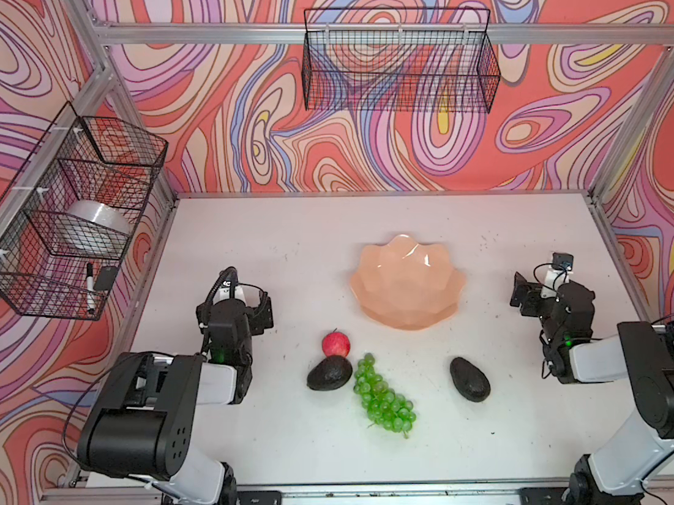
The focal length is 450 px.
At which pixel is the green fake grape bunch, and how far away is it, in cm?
(393, 411), 82.2 cm
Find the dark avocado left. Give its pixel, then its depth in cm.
(330, 373), 85.4 cm
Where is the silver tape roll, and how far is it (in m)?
(116, 220), 0.753 m
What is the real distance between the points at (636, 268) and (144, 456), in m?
1.14
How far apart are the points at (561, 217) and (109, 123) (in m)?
1.08
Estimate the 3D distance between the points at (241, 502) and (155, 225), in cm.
75.2
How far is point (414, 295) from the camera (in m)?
1.04
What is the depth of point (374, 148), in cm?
117.6
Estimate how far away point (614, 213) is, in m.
1.23
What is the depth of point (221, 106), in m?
1.07
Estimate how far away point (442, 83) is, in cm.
104.5
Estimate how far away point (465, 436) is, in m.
0.84
